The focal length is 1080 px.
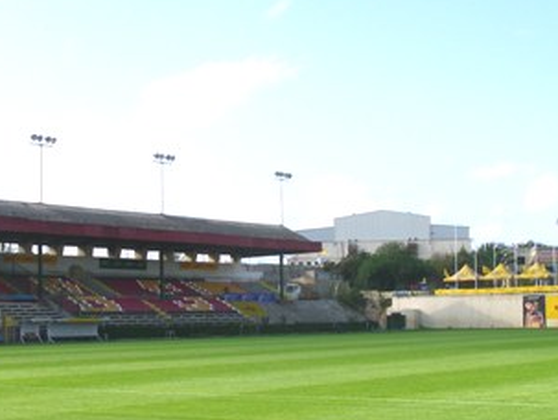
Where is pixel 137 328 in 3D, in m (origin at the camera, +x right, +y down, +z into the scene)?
(-8.94, 7.50, 67.39)

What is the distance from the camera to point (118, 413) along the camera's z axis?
18.7 m

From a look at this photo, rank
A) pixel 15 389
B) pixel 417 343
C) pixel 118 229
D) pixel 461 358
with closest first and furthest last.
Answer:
1. pixel 15 389
2. pixel 461 358
3. pixel 417 343
4. pixel 118 229

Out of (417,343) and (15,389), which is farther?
(417,343)

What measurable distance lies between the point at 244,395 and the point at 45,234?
1974 inches

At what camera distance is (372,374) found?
94.0 ft

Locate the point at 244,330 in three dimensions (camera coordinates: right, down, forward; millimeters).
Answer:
(-2447, 8432, 74907)

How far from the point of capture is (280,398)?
70.7 ft

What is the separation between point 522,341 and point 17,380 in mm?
31176

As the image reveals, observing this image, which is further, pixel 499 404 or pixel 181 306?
pixel 181 306

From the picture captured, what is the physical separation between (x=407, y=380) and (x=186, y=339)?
37.8 m

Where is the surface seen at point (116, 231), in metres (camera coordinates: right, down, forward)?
(-11.19, 1.47, 73.89)

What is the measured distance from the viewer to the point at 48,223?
68555mm

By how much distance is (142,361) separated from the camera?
3627 centimetres

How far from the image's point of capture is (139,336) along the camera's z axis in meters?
67.1

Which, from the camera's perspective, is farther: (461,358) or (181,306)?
(181,306)

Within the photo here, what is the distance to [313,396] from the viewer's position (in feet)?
71.9

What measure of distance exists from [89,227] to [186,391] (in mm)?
49162

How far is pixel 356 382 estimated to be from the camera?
1024 inches

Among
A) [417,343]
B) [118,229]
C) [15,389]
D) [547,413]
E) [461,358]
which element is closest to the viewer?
[547,413]

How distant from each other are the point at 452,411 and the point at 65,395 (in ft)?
28.7

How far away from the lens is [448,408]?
19071 millimetres

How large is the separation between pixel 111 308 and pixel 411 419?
57.7 m
